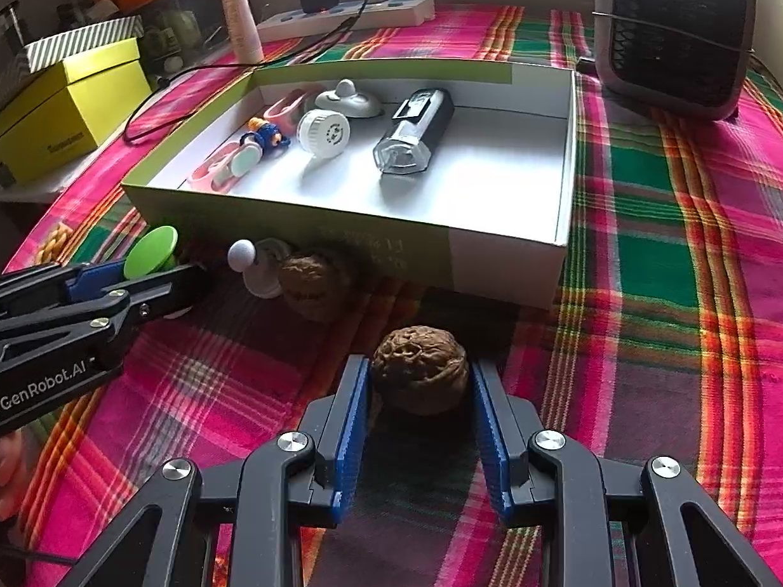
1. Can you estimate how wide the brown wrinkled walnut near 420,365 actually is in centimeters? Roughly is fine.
The brown wrinkled walnut near 420,365: about 3 centimeters.
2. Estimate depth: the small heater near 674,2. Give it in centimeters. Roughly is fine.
The small heater near 674,2 sits about 16 centimeters away.
